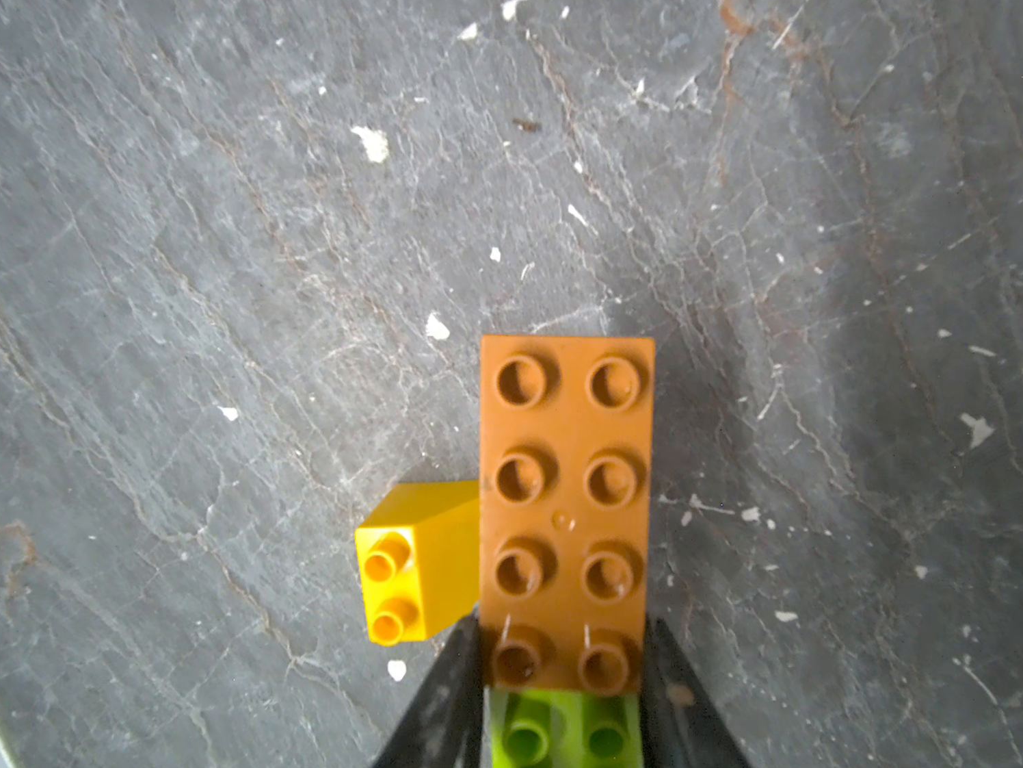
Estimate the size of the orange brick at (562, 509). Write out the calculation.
Actual span ≈ 6.0 cm
Opposite edges: (557, 688), (568, 338)
Span in the image = √((568 − 557)² + (688 − 338)²) = 350 px
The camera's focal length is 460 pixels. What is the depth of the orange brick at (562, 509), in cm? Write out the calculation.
Depth = focal length × actual span ÷ span in the image = 460 × 6.0 ÷ 350 = 7.9 cm
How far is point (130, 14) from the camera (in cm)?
12.7
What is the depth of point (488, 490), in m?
0.084
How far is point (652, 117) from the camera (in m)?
0.128
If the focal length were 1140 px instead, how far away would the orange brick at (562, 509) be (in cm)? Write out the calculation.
Depth = focal length × actual span ÷ span in the image = 1140 × 6.0 ÷ 350 = 19.5 cm
